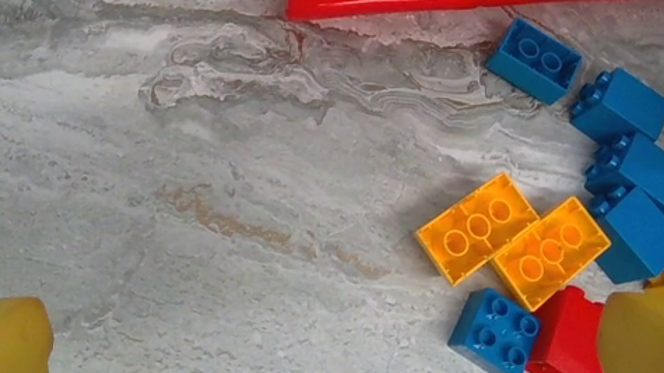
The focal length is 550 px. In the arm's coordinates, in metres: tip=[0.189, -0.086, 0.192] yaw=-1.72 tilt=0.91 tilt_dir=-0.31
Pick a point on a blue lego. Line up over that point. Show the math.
Blue lego: pixel (617, 105)
Spot straight below the gripper: (244, 360)
Error right in the image ≈ 0.206 m
Error up in the image ≈ 0.137 m
Image right, in the arm's axes = (cos(yaw), sin(yaw)) = (cos(-1.72), sin(-1.72)) = (-0.149, -0.989)
Image up, in the arm's axes = (-sin(yaw), cos(yaw)) = (0.989, -0.149)
Move = error right × image right + error up × image up = 0.206 × (-0.149, -0.989) + 0.137 × (0.989, -0.149) = (0.105, -0.224) m
New position = tip + move = (0.189, -0.086) + (0.105, -0.224) = (0.294, -0.310) m
Distance to move = √(0.105² + (-0.224)²) = 0.247 m
Lined up to begin with (within 0.02 m)? 0.247 ≥ 0.02, so no
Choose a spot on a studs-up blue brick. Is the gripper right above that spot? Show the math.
Studs-up blue brick: pixel (495, 333)
Spot straight below the gripper: (244, 360)
Error right in the image ≈ 0.115 m
Error up in the image ≈ 0.012 m
Image right, in the arm's axes = (cos(yaw), sin(yaw)) = (cos(-1.72), sin(-1.72)) = (-0.149, -0.989)
Image up, in the arm's axes = (-sin(yaw), cos(yaw)) = (0.989, -0.149)
Move = error right × image right + error up × image up = 0.115 × (-0.149, -0.989) + 0.012 × (0.989, -0.149) = (-0.005, -0.116) m
New position = tip + move = (0.189, -0.086) + (-0.005, -0.116) = (0.184, -0.202) m
Distance to move = √((-0.005)² + (-0.116)²) = 0.116 m
Lined up (within 0.02 m)? 0.116 ≥ 0.02, so no
